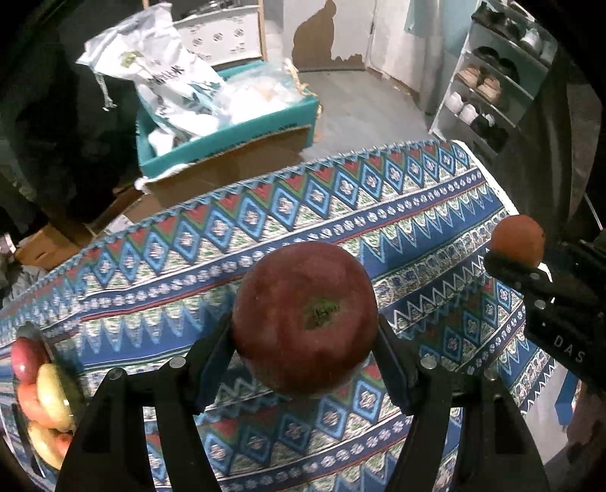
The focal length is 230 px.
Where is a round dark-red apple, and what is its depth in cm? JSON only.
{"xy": [305, 318], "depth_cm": 7.7}
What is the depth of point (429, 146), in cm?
27.8
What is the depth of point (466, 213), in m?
0.26
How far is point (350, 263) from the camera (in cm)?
9.0
